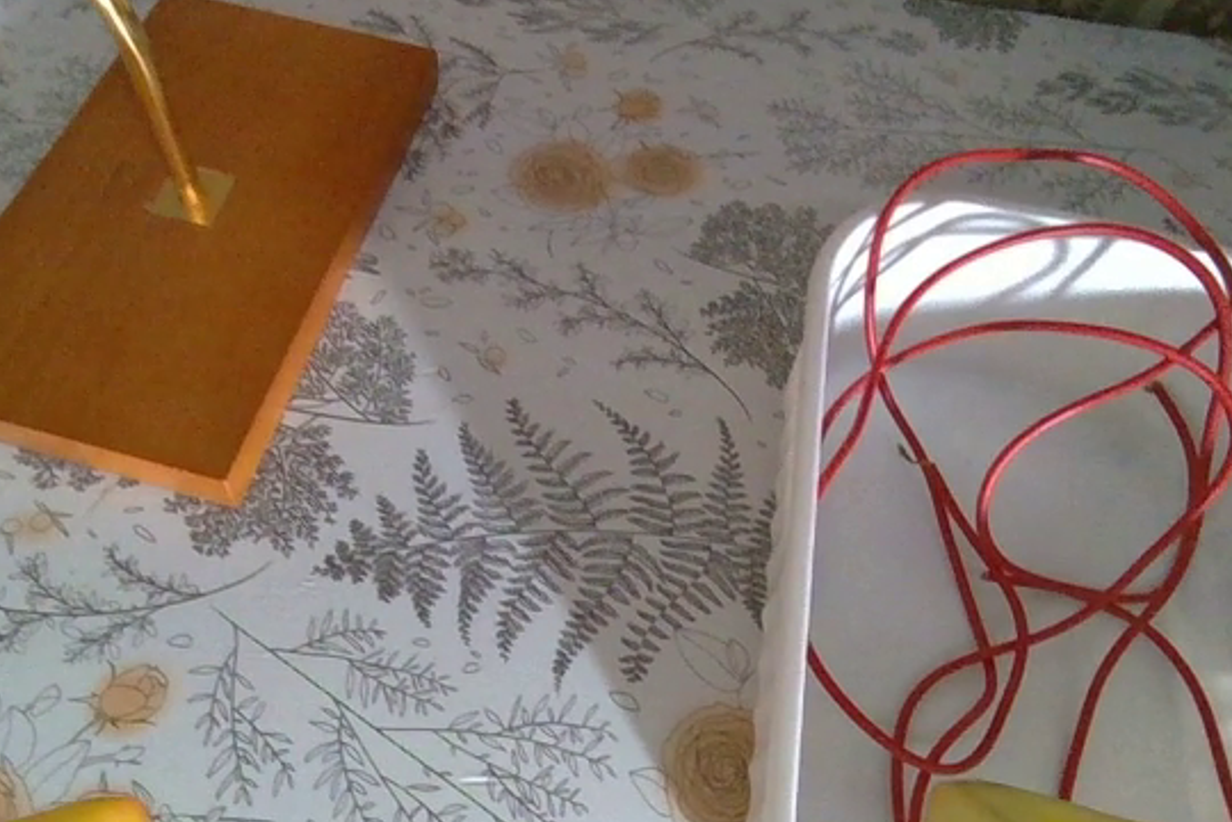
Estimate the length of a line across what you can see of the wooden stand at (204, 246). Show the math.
Actual span ≈ 12.2 cm
Endpoints: (32, 171), (333, 302)
Apparent span = √((333 - 32)² + (302 - 171)²) = 328 px
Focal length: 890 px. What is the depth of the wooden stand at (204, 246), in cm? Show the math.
Distance from the camera = focal length × actual span / apparent span = 890 × 12.2 / 328 = 33.1 cm
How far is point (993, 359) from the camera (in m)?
0.312
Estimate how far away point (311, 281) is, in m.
0.305
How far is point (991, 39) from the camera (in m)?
0.410
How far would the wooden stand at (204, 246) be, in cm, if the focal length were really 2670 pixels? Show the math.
Distance from the camera = focal length × actual span / apparent span = 2670 × 12.2 / 328 = 99.3 cm
